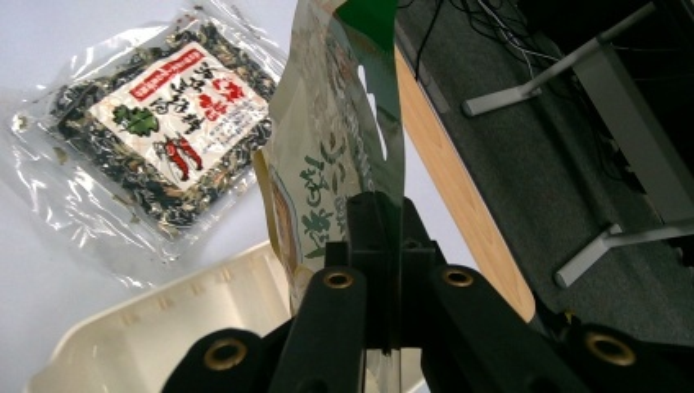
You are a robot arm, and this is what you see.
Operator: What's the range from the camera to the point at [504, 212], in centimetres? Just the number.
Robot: 141.5
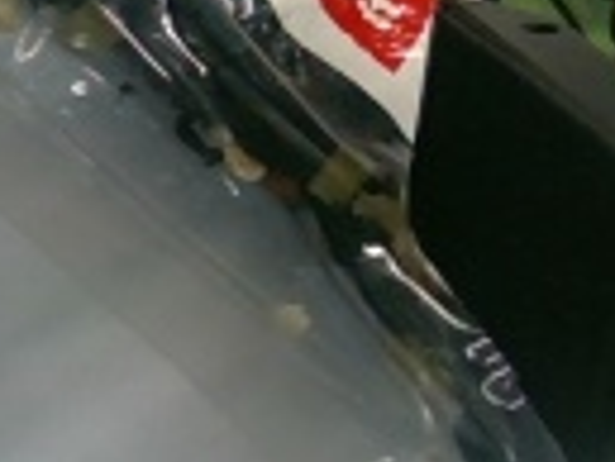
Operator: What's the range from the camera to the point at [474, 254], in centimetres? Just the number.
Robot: 9.9
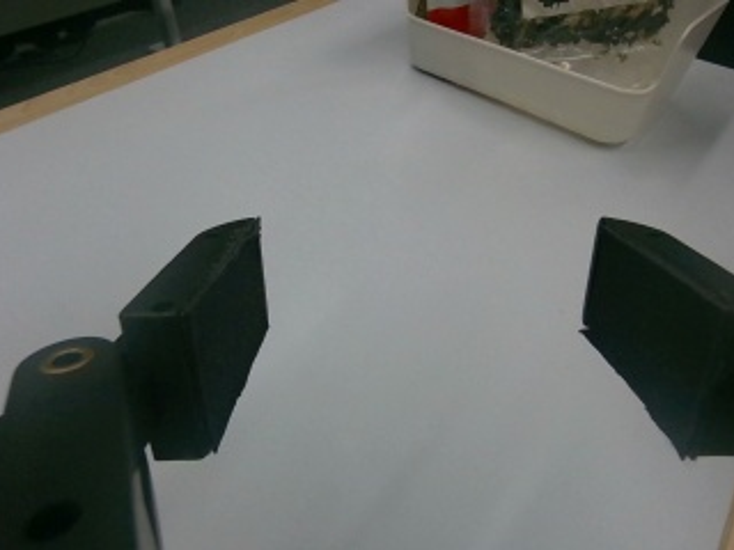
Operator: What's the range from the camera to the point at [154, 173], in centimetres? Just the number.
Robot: 35.3
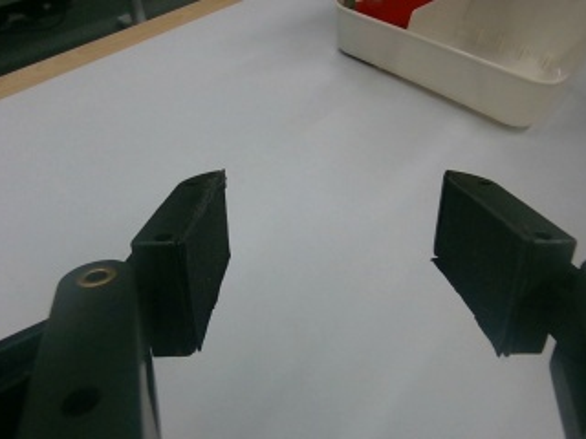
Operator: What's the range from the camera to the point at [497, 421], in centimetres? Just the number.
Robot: 19.2
